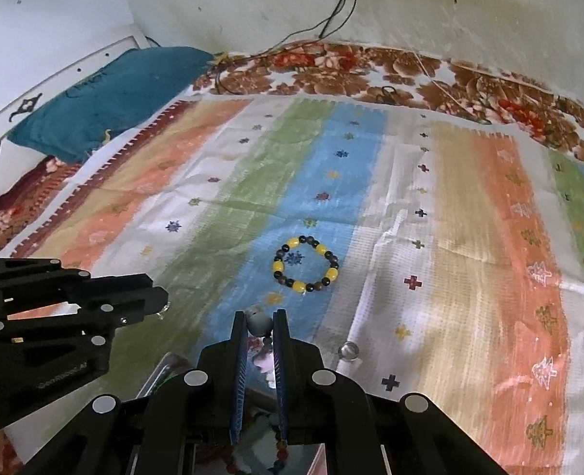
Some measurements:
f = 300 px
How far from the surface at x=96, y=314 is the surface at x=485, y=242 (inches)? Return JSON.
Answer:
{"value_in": 16.3}
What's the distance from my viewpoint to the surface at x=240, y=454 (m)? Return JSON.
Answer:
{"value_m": 0.202}
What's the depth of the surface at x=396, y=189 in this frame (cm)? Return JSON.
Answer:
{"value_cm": 41.7}
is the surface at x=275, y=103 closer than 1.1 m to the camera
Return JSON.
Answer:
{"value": true}
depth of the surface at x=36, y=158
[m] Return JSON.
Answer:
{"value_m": 0.658}
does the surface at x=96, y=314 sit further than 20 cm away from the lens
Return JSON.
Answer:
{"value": false}
